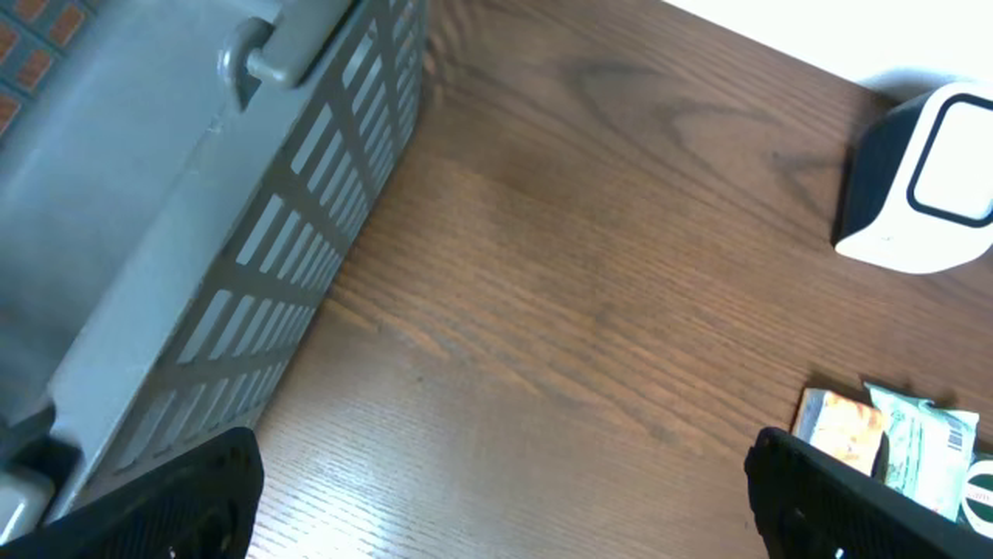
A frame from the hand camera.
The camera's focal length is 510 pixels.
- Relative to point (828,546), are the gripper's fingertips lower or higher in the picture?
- higher
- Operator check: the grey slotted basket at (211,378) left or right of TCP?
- left
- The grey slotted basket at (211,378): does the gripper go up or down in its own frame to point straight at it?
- down
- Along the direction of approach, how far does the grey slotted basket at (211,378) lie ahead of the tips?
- 8.6 centimeters
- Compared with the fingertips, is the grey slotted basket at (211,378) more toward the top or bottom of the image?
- top
